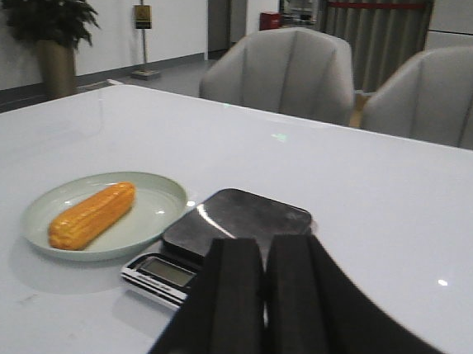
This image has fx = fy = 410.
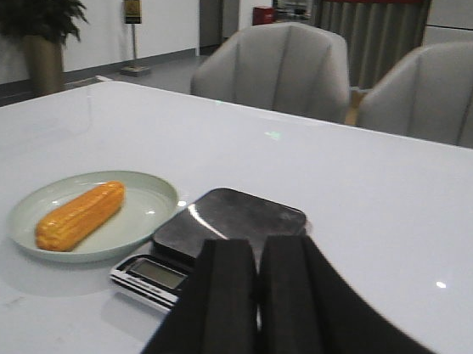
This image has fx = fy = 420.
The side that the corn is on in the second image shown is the left.
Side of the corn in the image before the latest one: left.
